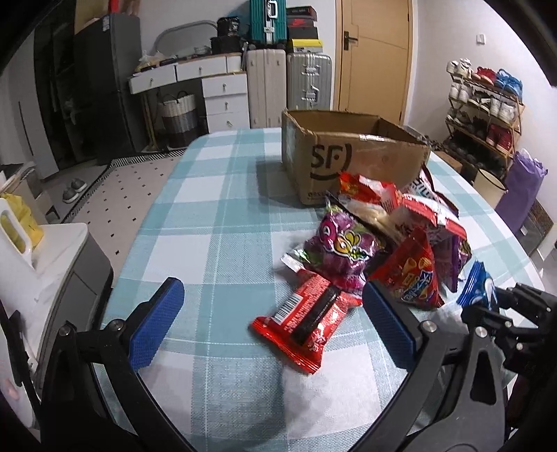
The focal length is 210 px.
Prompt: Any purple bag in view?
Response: yes

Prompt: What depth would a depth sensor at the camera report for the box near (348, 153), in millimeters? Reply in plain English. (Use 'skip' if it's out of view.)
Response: 251 millimeters from the camera.

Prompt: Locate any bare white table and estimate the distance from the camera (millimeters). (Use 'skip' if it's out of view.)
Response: skip

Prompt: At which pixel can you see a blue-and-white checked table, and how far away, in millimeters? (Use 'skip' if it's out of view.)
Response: (216, 216), 305 millimeters

